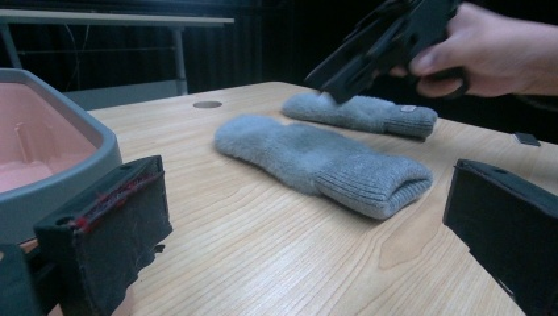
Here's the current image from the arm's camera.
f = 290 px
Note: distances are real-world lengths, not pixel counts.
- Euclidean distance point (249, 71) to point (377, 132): 65 inches
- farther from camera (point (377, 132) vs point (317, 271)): Point (377, 132)
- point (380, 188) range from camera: 8 inches
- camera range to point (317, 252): 7 inches
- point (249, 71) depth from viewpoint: 76 inches
